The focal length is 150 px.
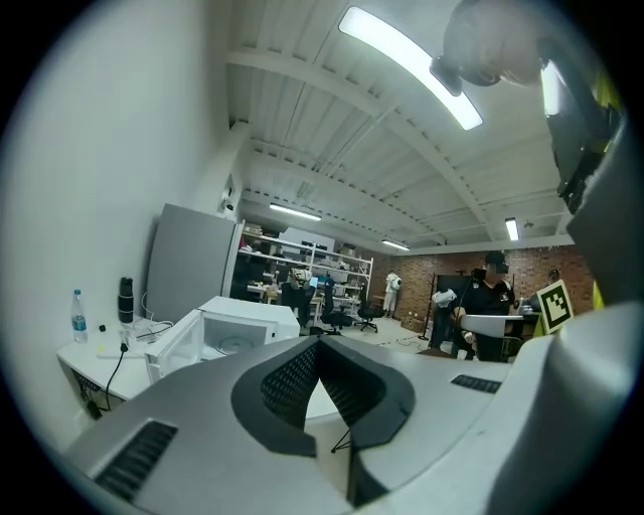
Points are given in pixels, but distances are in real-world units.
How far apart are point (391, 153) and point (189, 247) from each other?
7.798 ft

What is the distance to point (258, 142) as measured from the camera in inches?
70.86

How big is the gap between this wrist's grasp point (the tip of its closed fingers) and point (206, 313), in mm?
666

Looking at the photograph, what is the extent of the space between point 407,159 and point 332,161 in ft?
3.555

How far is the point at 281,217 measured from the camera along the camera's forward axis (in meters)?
4.172

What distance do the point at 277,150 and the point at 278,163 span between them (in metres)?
0.217

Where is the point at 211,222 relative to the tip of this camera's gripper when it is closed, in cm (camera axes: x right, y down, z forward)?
(-72.2, -27.3, 72.2)

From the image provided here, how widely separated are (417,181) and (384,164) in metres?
0.646

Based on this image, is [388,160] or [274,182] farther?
[274,182]

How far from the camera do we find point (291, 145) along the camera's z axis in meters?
1.881

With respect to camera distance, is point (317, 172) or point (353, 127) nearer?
point (353, 127)

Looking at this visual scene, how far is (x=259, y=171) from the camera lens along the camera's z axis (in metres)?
2.625

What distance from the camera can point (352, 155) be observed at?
1913 mm

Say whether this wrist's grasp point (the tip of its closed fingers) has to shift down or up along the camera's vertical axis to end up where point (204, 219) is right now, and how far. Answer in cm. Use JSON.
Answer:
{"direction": "up", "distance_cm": 29.0}

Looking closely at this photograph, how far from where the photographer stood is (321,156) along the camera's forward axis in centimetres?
204.8

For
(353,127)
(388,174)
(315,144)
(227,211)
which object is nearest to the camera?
(227,211)

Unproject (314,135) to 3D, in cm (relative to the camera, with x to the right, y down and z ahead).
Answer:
(-11.8, -157.8, 165.4)

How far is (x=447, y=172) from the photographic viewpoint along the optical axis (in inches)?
58.48

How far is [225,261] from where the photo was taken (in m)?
0.882

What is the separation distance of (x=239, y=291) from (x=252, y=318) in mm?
2121

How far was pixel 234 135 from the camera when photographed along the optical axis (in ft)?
4.556

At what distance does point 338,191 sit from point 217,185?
1954mm

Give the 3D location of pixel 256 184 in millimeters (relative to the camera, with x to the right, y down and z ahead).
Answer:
(-1556, -1676, 3144)

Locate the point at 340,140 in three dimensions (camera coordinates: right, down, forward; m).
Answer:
(0.220, -1.513, 1.676)

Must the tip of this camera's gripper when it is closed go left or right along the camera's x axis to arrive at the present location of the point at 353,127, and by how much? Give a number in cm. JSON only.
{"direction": "right", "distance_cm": 34.2}

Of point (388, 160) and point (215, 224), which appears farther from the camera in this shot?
point (388, 160)

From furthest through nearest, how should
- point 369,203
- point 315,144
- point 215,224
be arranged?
1. point 369,203
2. point 315,144
3. point 215,224
